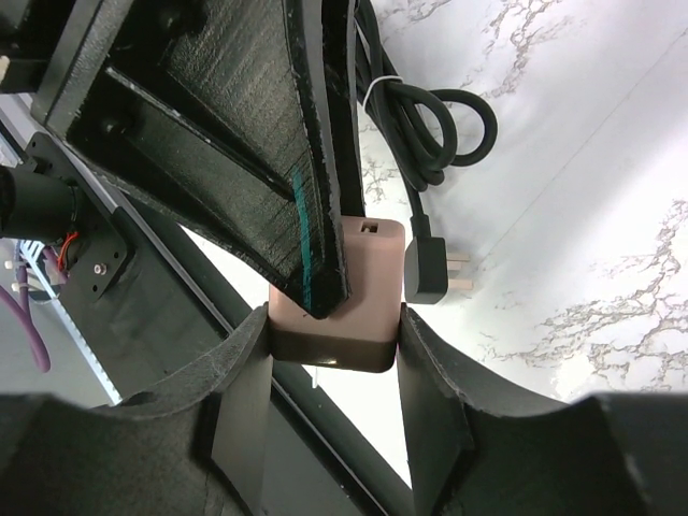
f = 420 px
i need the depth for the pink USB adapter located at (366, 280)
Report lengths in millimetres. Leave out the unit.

122

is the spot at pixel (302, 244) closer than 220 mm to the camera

Yes

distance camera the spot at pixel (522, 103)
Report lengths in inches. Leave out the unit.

9.8

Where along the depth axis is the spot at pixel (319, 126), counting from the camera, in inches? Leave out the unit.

3.7

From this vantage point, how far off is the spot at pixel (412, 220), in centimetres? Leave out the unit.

25.6

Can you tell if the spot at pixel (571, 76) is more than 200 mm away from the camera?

Yes

